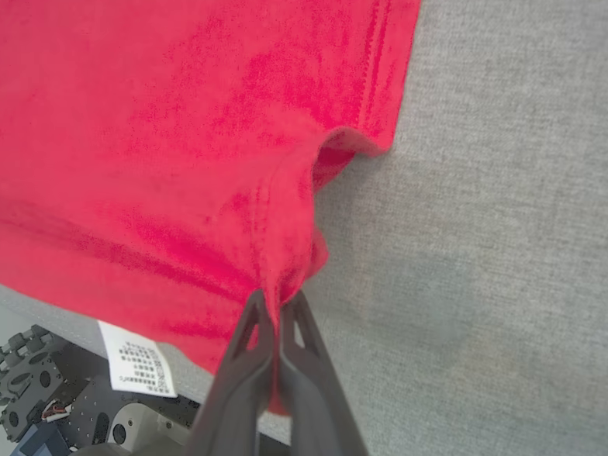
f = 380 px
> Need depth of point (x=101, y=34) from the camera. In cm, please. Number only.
21.8
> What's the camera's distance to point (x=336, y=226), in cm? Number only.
17.1
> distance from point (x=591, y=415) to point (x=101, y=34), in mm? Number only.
295
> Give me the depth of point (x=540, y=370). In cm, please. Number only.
14.6
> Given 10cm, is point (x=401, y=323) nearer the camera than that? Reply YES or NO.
NO.
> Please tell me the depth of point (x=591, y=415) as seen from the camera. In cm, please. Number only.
14.0
